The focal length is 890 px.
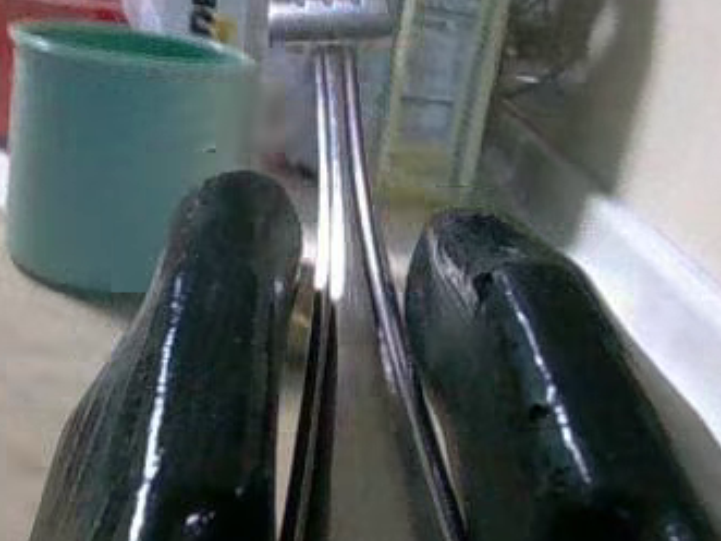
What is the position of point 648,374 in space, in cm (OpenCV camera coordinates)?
(2.1, 0.8, 6.9)

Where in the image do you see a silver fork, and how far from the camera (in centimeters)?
(332, 20), 16.0 centimeters

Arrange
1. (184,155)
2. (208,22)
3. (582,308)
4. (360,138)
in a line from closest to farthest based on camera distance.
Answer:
(582,308), (360,138), (184,155), (208,22)

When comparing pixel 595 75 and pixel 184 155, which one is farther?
pixel 595 75

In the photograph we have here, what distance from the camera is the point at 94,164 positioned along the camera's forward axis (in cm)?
25.4

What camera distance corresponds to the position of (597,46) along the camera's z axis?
0.444 metres

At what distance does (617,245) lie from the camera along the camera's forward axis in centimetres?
35.5

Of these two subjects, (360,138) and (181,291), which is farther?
(360,138)

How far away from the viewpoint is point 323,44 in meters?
0.158

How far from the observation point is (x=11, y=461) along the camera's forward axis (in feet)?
0.576

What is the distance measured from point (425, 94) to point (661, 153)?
117 millimetres

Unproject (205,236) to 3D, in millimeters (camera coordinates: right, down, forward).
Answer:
(-15, -3, 82)

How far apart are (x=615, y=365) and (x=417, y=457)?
2.2cm

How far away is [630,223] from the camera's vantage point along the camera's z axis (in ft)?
1.167

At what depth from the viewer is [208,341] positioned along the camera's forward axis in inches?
2.61

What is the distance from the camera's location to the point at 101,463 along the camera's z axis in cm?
6.0

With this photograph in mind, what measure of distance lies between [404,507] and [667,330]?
9.06 inches

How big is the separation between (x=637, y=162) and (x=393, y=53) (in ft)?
0.389
